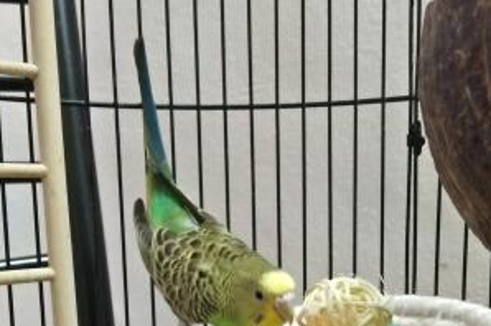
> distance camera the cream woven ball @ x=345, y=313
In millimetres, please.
About 389mm.
